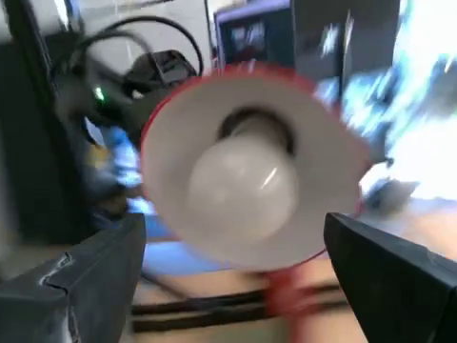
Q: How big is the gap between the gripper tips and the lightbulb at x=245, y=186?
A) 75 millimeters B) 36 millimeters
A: A)
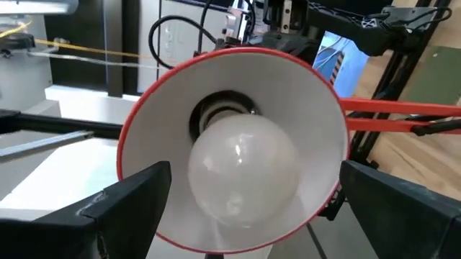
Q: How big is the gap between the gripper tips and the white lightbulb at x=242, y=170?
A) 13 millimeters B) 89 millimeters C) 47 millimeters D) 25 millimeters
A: A)
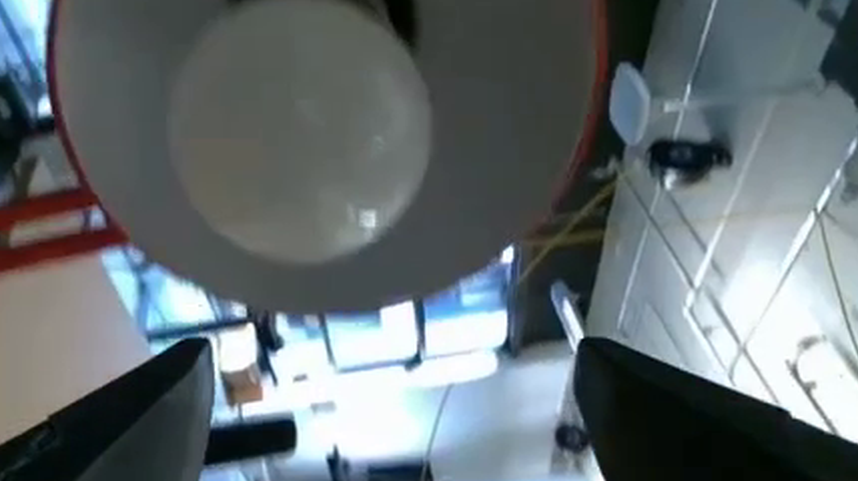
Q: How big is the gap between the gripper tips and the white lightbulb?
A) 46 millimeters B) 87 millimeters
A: A)
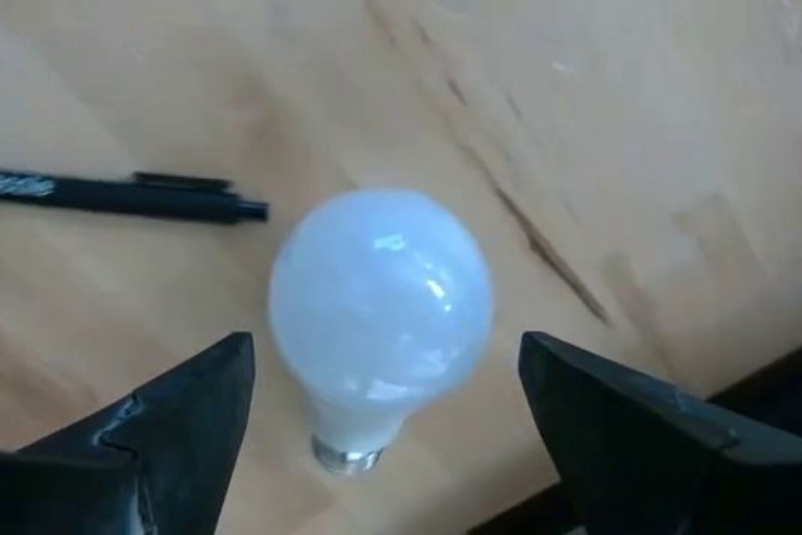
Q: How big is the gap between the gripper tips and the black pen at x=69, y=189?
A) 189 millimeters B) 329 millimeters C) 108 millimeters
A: C)
